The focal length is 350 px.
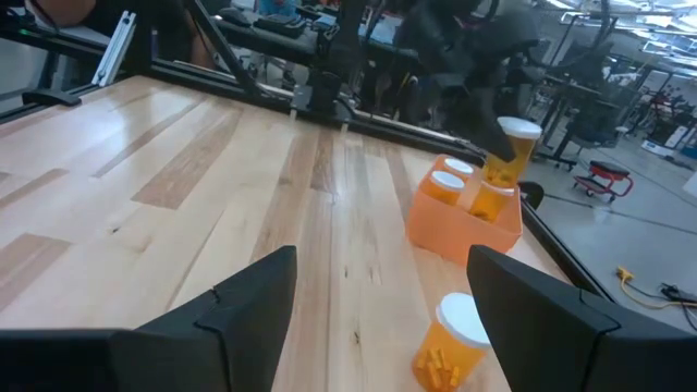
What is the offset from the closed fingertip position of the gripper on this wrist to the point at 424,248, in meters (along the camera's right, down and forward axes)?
(0.082, 0.045, 0.325)

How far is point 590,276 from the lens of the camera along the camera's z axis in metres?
0.462

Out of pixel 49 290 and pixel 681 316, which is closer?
pixel 49 290

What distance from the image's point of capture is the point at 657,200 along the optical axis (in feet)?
14.604

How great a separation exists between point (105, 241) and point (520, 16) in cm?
43.4

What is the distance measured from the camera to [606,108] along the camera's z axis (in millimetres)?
4212

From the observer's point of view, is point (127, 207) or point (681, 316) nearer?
point (127, 207)

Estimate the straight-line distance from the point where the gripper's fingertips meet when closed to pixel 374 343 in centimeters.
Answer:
20.9

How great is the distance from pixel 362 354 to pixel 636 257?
13.689 feet

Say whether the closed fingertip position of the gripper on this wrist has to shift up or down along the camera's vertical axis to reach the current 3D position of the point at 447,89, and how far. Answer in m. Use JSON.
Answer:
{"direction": "up", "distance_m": 0.118}

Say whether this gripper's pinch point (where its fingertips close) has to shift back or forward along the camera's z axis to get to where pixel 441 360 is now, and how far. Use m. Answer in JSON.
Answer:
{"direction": "forward", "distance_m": 0.148}

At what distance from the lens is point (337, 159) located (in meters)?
0.595

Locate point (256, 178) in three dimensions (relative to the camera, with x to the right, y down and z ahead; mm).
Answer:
(-122, -25, 469)

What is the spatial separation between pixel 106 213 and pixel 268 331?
327mm

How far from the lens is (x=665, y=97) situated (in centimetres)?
427.4

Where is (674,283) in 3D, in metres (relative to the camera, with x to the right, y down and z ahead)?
(2.926, 0.776, 3.142)

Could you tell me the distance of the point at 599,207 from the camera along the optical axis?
163.05 inches

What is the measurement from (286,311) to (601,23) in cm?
524.1

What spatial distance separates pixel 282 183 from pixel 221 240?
0.147 m

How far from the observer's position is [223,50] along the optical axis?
672 mm

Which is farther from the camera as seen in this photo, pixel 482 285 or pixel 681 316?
pixel 681 316

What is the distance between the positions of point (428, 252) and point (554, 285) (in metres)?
0.364

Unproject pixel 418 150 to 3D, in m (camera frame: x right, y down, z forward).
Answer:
(0.150, -0.099, 0.759)

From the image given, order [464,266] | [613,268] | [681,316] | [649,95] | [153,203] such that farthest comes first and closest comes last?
[649,95] > [613,268] > [681,316] > [464,266] > [153,203]

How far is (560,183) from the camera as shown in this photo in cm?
446.2

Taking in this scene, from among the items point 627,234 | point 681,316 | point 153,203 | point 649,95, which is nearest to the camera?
point 153,203

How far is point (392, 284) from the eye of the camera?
0.361 meters
